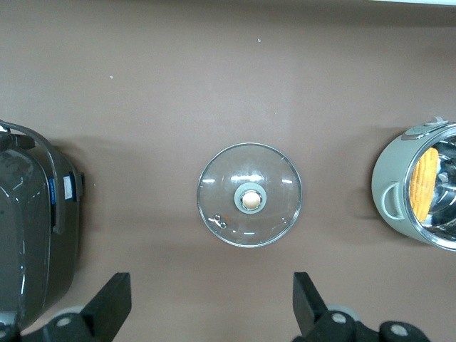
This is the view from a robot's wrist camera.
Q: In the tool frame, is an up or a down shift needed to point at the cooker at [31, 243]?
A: Down
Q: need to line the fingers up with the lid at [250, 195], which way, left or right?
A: Right
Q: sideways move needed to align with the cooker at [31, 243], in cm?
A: Left by 32.0 centimeters
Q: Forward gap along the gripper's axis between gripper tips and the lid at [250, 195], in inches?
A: 17.2 inches
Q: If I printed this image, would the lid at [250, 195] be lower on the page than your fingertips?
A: No
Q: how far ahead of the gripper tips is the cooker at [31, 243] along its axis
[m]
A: 0.284 meters
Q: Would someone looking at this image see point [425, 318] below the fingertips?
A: Yes
